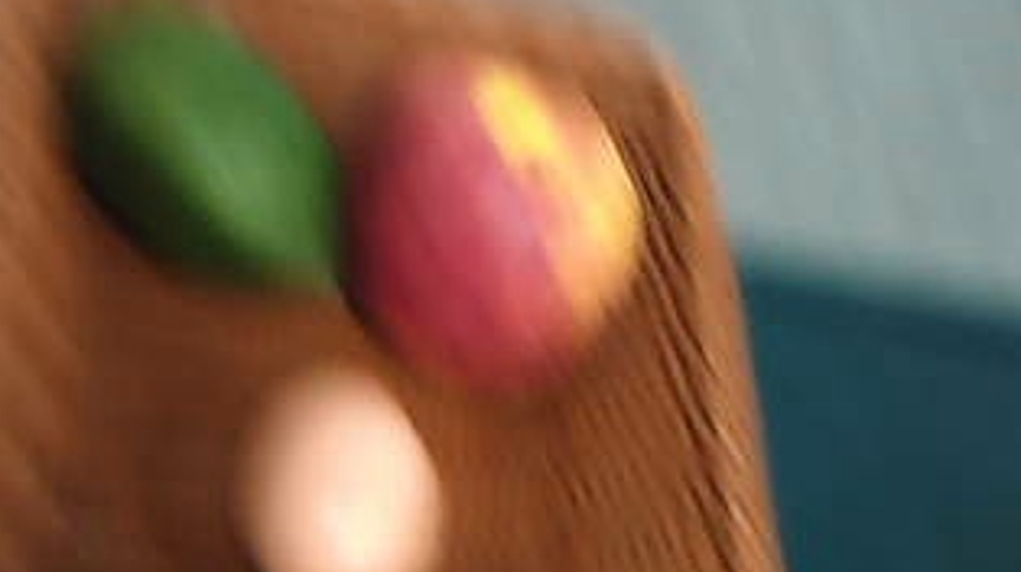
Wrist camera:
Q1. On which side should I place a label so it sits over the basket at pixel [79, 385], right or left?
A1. Left

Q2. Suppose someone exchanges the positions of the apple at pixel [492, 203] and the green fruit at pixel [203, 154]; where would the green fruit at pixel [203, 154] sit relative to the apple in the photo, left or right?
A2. Right

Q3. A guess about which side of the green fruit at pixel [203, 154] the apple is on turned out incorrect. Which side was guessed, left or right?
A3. Left

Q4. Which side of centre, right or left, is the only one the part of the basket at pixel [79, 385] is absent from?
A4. Right

